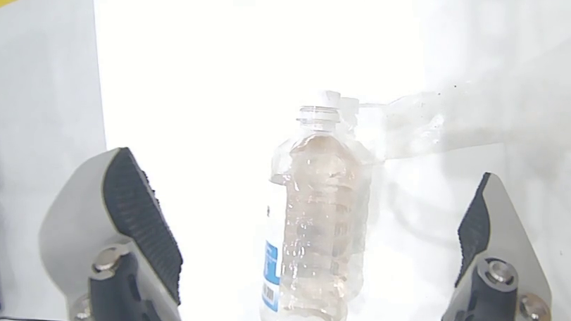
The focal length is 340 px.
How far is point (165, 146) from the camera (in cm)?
32.6
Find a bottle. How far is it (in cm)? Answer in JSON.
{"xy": [349, 106], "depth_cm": 26.7}
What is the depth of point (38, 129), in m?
1.267
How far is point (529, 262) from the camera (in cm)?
9.2
